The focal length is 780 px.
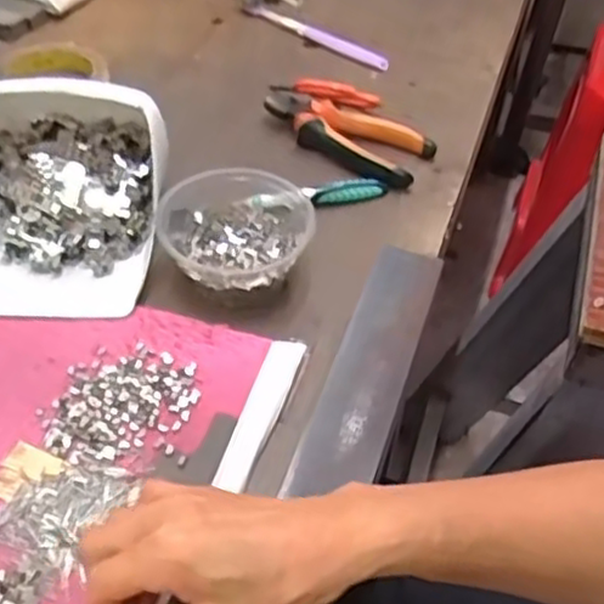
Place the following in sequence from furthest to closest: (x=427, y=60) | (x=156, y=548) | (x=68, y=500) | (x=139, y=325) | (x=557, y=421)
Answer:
1. (x=427, y=60)
2. (x=557, y=421)
3. (x=139, y=325)
4. (x=68, y=500)
5. (x=156, y=548)

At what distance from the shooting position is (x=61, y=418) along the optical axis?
46.5cm

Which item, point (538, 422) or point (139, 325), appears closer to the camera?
point (139, 325)

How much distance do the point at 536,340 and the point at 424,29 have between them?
43.6 cm

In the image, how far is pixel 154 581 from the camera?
330 millimetres

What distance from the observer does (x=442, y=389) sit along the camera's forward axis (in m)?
1.170

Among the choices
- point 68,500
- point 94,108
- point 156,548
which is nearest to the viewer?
point 156,548

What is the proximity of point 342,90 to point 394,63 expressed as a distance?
0.136 meters

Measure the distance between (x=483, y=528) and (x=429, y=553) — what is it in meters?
0.029

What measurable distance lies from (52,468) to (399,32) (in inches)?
22.73

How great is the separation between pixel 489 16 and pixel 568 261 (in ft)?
0.931

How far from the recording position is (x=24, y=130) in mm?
610

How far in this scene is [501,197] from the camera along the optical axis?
171.9 centimetres

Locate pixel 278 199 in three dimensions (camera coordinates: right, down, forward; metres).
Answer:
(-0.017, -0.077, 0.594)

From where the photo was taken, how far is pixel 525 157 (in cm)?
176.7

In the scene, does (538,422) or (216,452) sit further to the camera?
(538,422)

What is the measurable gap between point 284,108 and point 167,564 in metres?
0.454

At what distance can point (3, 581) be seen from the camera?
1.302ft

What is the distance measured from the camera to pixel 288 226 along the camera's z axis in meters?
0.571

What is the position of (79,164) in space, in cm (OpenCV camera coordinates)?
(-15.8, -9.7, 56.4)

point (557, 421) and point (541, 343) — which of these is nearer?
point (557, 421)

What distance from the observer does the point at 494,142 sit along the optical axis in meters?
1.784

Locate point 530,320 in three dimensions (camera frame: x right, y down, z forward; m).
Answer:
(0.296, 0.024, 1.010)
